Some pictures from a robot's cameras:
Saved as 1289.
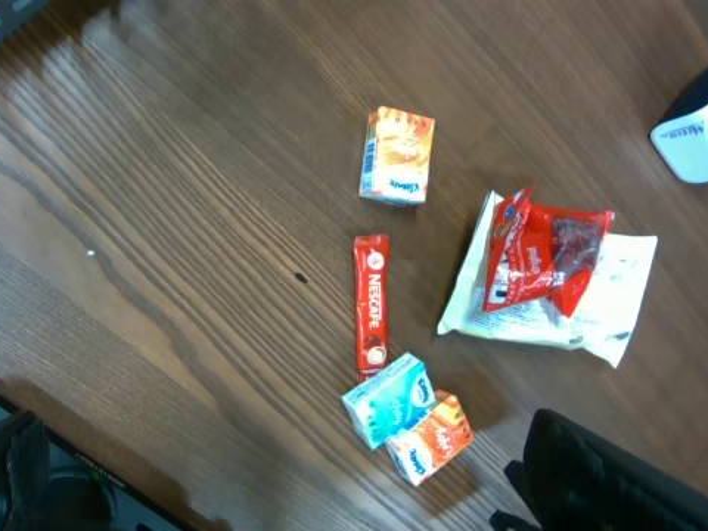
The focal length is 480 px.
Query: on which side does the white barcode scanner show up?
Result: right
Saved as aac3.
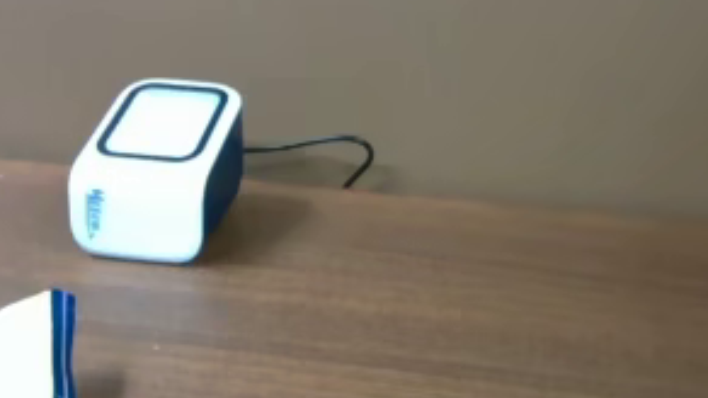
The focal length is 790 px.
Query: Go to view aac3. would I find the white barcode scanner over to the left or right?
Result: left
